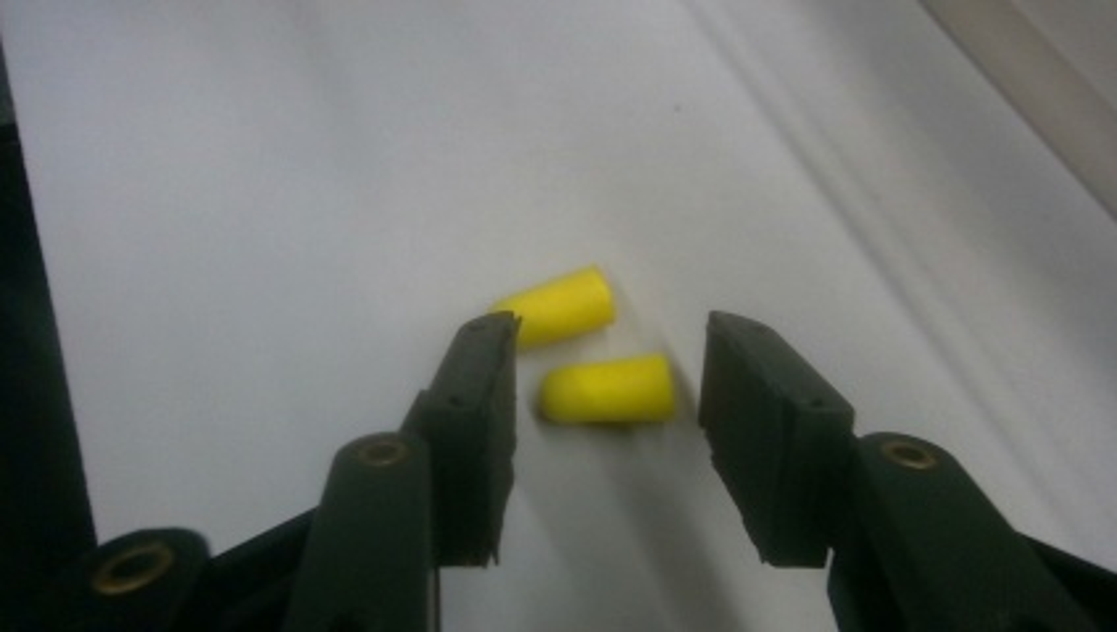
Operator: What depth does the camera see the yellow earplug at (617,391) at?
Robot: approximately 4.3 inches
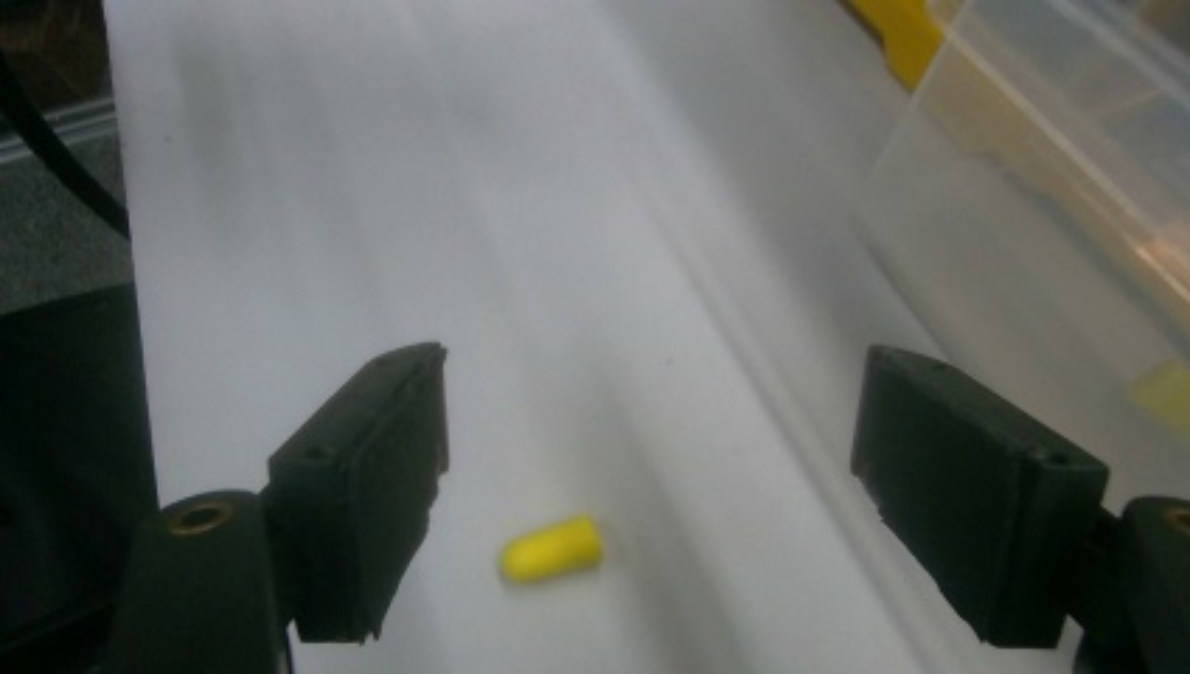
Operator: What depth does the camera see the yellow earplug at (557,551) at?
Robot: approximately 5.7 inches
